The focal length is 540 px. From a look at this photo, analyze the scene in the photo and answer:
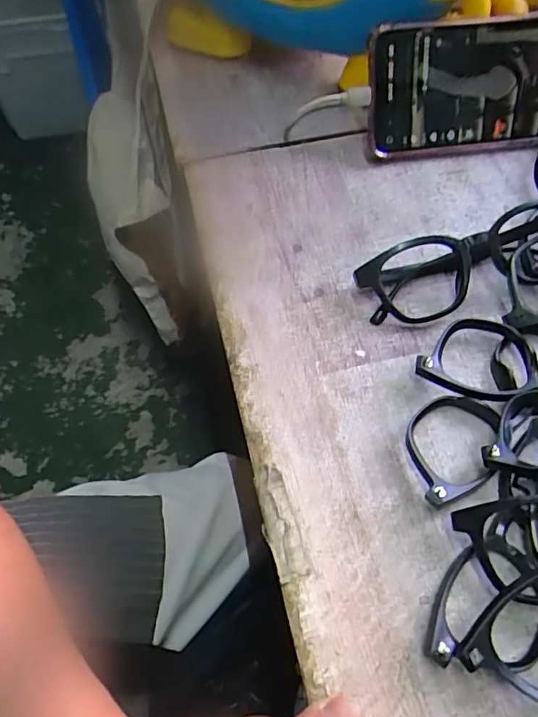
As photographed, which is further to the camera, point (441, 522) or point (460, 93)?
point (460, 93)

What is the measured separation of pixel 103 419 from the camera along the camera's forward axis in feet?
3.629

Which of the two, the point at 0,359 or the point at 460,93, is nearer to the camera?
the point at 460,93

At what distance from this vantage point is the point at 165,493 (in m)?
0.466

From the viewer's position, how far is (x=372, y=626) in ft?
0.762

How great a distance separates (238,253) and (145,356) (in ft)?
2.827

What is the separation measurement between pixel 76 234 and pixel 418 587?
1318mm

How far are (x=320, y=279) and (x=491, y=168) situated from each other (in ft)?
0.538

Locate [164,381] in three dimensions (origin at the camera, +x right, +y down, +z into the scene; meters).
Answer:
(-0.219, 0.049, 1.142)

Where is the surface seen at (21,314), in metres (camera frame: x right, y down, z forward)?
(-0.555, -0.096, 1.240)

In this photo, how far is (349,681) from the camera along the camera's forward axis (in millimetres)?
221

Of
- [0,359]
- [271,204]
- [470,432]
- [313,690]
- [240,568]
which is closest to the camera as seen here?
[313,690]

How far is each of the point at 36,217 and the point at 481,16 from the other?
1271 millimetres

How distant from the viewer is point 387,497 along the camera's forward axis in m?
0.262

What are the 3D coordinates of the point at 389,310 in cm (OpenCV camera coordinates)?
(7.2, -2.8, 31.6)

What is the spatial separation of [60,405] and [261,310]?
913 mm

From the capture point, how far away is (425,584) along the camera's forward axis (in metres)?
0.240

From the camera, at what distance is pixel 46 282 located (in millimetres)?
1281

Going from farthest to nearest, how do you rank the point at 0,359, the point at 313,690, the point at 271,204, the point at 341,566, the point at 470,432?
the point at 0,359, the point at 271,204, the point at 470,432, the point at 341,566, the point at 313,690

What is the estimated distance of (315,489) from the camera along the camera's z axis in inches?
10.47

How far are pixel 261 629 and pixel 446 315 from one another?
44.3cm

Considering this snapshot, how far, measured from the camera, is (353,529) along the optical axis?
0.255 metres
